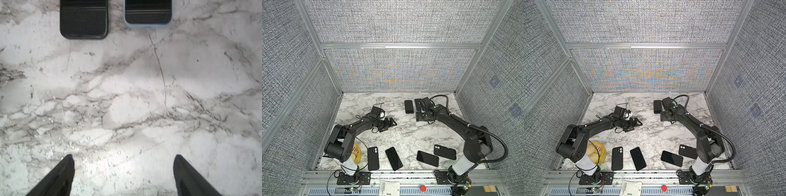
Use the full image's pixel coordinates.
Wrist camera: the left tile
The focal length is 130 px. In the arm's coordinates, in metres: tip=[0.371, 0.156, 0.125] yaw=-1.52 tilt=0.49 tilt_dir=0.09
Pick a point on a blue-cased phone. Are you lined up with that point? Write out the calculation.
Blue-cased phone: pixel (148, 2)
Going straight down, the gripper lands at: (124, 124)
Gap right in the picture ~ 0.037 m
Gap up in the picture ~ 0.172 m
Picture right, in the arm's axes = (cos(yaw), sin(yaw)) = (cos(-1.52), sin(-1.52)) = (0.051, -0.999)
Picture up, in the arm's axes = (-sin(yaw), cos(yaw)) = (0.999, 0.051)
Move = gap right * picture right + gap up * picture up = 0.037 * (0.051, -0.999) + 0.172 * (0.999, 0.051) = (0.174, -0.028) m
Goal = tip + move = (0.371, 0.156) + (0.174, -0.028) = (0.545, 0.128) m
Length of the move = sqrt(0.174**2 + (-0.028)**2) = 0.176 m
Lined up (within 0.02 m)? 0.176 >= 0.02, so no
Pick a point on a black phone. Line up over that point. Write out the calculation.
Black phone: pixel (84, 8)
Going straight down, the gripper lands at: (124, 124)
Gap right in the picture ~ -0.060 m
Gap up in the picture ~ 0.166 m
Picture right, in the arm's axes = (cos(yaw), sin(yaw)) = (cos(-1.52), sin(-1.52)) = (0.051, -0.999)
Picture up, in the arm's axes = (-sin(yaw), cos(yaw)) = (0.999, 0.051)
Move = gap right * picture right + gap up * picture up = -0.060 * (0.051, -0.999) + 0.166 * (0.999, 0.051) = (0.163, 0.068) m
Goal = tip + move = (0.371, 0.156) + (0.163, 0.068) = (0.534, 0.224) m
Length of the move = sqrt(0.163**2 + 0.068**2) = 0.177 m
Lined up to begin with (within 0.02 m)? 0.177 >= 0.02, so no
